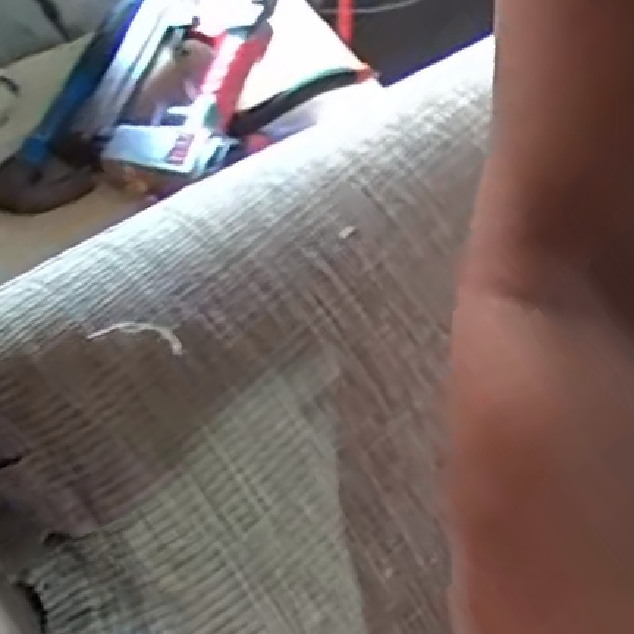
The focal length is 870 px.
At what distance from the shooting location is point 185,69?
0.69 metres

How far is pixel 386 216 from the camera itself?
39.9 centimetres

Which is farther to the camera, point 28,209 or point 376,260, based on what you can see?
point 28,209

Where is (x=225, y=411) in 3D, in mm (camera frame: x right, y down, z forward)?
(-38, 39, 362)

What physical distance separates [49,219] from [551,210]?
0.46 metres

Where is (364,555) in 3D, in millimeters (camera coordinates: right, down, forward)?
(20, 101, 377)

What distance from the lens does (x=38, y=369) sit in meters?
0.34

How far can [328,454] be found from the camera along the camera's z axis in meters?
0.38

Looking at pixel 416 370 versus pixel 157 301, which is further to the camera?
pixel 416 370

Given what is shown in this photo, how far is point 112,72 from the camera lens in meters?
0.68

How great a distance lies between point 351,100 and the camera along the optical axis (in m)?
0.70

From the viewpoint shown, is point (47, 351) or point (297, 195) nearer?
point (47, 351)

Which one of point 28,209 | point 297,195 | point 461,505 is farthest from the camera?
point 28,209

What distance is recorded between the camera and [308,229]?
0.38m

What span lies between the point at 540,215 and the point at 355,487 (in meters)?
0.16

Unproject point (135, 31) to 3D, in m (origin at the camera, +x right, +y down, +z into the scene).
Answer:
(-0.145, -0.229, 0.685)

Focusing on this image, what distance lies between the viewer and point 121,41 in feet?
2.25

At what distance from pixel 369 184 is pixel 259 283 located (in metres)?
0.07

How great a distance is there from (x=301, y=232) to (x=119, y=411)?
11.0 cm

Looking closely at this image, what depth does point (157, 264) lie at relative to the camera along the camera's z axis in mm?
362

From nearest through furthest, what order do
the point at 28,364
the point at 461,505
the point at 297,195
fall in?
the point at 461,505, the point at 28,364, the point at 297,195

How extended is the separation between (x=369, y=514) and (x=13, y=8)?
55.2cm

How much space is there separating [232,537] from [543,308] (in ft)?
0.53
